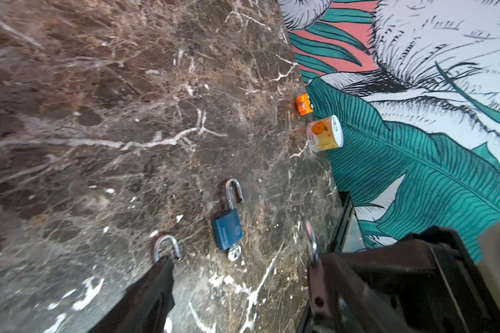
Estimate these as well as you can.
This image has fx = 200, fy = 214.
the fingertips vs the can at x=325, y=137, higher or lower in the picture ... Lower.
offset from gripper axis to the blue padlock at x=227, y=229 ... Left 1 in, then down 4 in.
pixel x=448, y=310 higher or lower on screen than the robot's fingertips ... Lower.
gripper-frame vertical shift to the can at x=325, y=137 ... Down 4 in.
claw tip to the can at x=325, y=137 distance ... 17 in.
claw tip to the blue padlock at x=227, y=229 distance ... 6 in.
